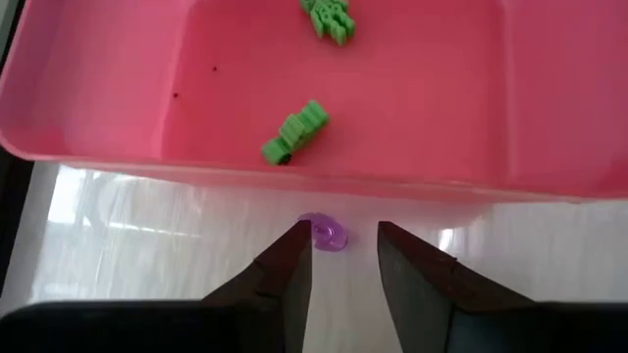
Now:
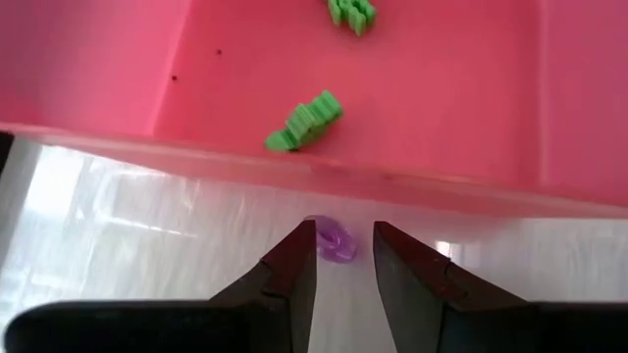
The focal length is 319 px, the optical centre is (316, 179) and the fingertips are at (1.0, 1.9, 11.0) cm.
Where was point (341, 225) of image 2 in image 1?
[335, 220]
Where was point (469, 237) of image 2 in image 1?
[448, 221]
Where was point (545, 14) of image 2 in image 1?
[508, 14]
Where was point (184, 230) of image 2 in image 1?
[196, 232]
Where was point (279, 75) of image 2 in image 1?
[270, 86]
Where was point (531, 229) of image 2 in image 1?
[502, 212]
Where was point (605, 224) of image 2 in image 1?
[569, 206]
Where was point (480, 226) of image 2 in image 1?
[457, 210]
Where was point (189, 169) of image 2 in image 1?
[196, 179]
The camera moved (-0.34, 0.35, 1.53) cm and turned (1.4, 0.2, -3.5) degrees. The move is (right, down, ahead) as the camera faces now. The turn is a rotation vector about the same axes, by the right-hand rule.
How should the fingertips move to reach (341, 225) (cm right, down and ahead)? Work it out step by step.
Match in image 1: (335, 220)
Lens distortion: small
Without the rotation = (335, 220) rotated by (-1.4, -0.2, 3.5) degrees = (331, 229)
Disparity in x = 331 − 341 = -10 px
Pixels from centre = 331 − 316 = 15 px
Depth = (focal length × move right − pixels from centre × move ahead) / disparity = (319 × (-0.34) − 15 × 1.53) / (-10) = (-108.46 − 22.95) / (-10) = -131.41 / (-10) = 13.1 cm
Right of the camera = (x − centre x) × depth / focal length = (341 − 316) × 13.1 / 319 = 1.0 cm
Down from the camera = (y − centre y) × depth / focal length = (225 − 179) × 13.1 / 319 = 1.9 cm
Offset = (right, down, depth) − fingertips = (1.0, 1.9, 13.1) − (1.0, 1.9, 11.0) = (0.0, 0.0, 2.1) cm
Would the fingertips close on that exact spot? no
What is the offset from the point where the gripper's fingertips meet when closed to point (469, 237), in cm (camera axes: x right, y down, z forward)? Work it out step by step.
Match in image 1: (448, 221)
Lens distortion: small
Without the rotation = (448, 221) rotated by (-1.4, -0.2, 3.5) degrees = (444, 237)
Disparity in x = 444 − 469 = -25 px
Pixels from centre = 444 − 316 = 128 px
Depth = (focal length × move right − pixels from centre × move ahead) / disparity = (319 × (-0.34) − 128 × 1.53) / (-25) = (-108.46 − 195.84) / (-25) = -304.3 / (-25) = 12.2 cm
Right of the camera = (x − centre x) × depth / focal length = (469 − 316) × 12.2 / 319 = 5.9 cm
Down from the camera = (y − centre y) × depth / focal length = (237 − 179) × 12.2 / 319 = 2.2 cm
Offset = (right, down, depth) − fingertips = (5.9, 2.2, 12.2) − (1.0, 1.9, 11.0) = (4.9, 0.3, 1.2) cm
Would the fingertips close on that exact spot? maybe
